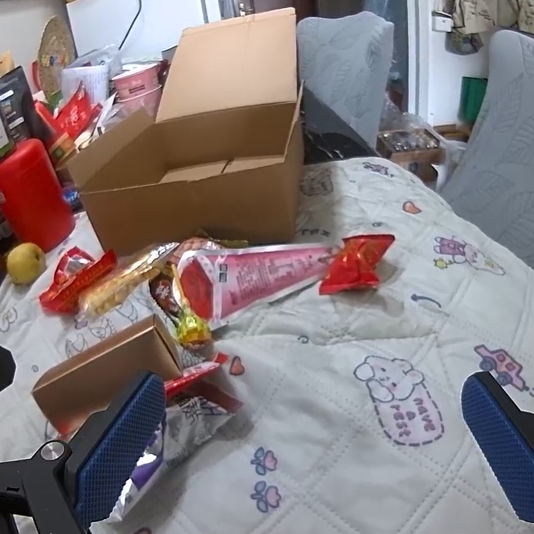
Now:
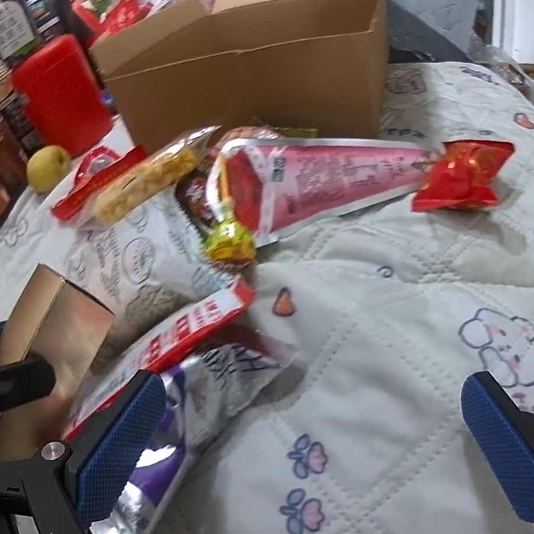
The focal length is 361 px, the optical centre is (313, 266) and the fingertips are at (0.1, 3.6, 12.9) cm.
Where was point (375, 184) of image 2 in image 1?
[292, 278]
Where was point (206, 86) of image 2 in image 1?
[163, 206]
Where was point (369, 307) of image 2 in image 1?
[292, 363]
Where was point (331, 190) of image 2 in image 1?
[261, 285]
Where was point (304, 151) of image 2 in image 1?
[240, 258]
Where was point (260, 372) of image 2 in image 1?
[217, 416]
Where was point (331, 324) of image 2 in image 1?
[269, 376]
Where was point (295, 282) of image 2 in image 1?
[242, 351]
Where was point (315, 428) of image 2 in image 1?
[267, 442]
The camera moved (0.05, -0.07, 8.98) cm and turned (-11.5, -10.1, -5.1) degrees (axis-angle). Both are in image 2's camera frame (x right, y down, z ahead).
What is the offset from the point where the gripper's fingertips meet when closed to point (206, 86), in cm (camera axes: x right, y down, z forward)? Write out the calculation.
Same point in image 1: (163, 206)
Lens distortion: too large to triangulate
Estimated depth ≈ 24.0 cm
Right of the camera ≈ -8.1 cm
Down from the camera ≈ -13.5 cm
Offset = (right, down, depth) − fingertips = (-8.1, -13.5, 24.0) − (0.1, 3.6, 12.9) = (-8.2, -17.1, 11.1) cm
Between the fingers? no
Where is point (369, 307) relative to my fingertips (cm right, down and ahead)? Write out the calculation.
Same point in image 1: (292, 363)
Lens distortion: small
Corrected for the turn = (292, 363) rotated by (11.5, 10.1, 5.1) degrees = (350, 289)
Shift in x = 350 − 369 = -19 px
Pixels from centre = 350 − 313 = 37 px
Depth = (focal length × move right − pixels from centre × move ahead) ÷ shift = (361 × 0.05 − 37 × 8.98) ÷ (-19) = (18.05 − 332.26) ÷ (-19) = -314.21 ÷ (-19) = 16.5 cm
Right of the camera = (x − centre x) × depth ÷ focal length = (369 − 313) × 16.5 ÷ 361 = 2.6 cm
Down from the camera = (y − centre y) × depth ÷ focal length = (307 − 266) × 16.5 ÷ 361 = 1.9 cm
Offset = (right, down, depth) − fingertips = (2.6, 1.9, 16.5) − (0.1, 3.6, 12.9) = (2.5, -1.7, 3.6) cm
Between the fingers? no
